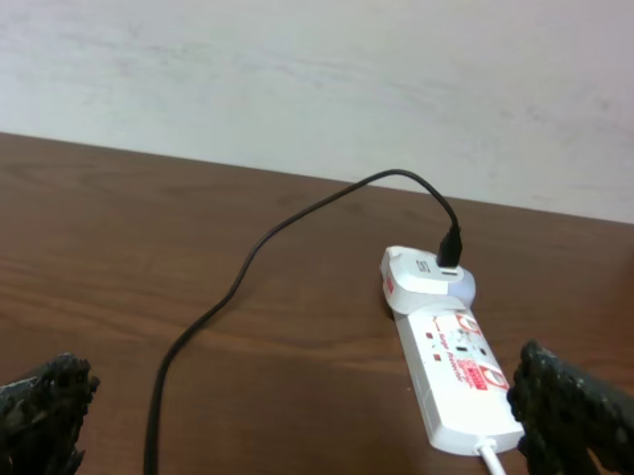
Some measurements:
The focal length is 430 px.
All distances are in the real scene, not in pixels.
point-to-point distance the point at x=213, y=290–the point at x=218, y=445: 14.6 cm
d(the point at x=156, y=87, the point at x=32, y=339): 37.6 cm
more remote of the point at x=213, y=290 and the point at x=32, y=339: the point at x=213, y=290
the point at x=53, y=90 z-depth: 54.8 cm
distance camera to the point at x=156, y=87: 55.2 cm
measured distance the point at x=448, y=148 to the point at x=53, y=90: 54.3 cm
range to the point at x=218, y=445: 25.3 cm
